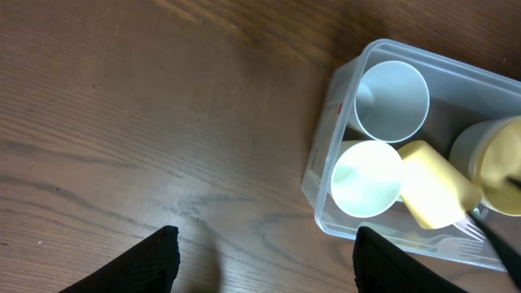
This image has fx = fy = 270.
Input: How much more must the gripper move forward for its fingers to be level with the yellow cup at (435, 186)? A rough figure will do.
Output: 16cm
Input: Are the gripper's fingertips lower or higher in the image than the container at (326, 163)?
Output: lower
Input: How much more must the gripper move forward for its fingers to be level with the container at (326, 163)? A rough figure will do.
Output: 14cm
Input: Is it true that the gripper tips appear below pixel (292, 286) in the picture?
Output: no
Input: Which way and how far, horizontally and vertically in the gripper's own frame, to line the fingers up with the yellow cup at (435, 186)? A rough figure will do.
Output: 18cm right, 9cm down
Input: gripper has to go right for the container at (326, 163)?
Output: yes
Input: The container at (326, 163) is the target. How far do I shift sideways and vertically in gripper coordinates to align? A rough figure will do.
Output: 6cm right, 5cm down
